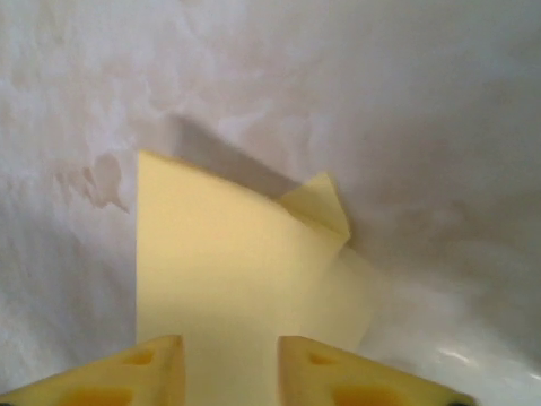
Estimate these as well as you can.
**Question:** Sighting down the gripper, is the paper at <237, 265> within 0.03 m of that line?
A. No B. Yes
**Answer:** B. Yes

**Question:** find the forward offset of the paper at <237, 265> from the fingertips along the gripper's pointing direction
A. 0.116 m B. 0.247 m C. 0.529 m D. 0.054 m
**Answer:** D. 0.054 m

